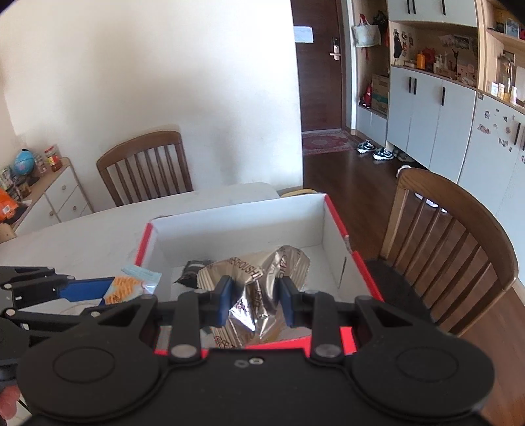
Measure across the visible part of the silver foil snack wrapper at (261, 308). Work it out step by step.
Real size: about 5.8 cm
Edges: (249, 253), (269, 342)
Size in pixels = sqrt((269 - 249)^2 + (342 - 253)^2) = 91 px
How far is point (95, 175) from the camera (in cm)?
112.9
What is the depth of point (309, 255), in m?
0.402
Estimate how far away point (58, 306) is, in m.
0.357
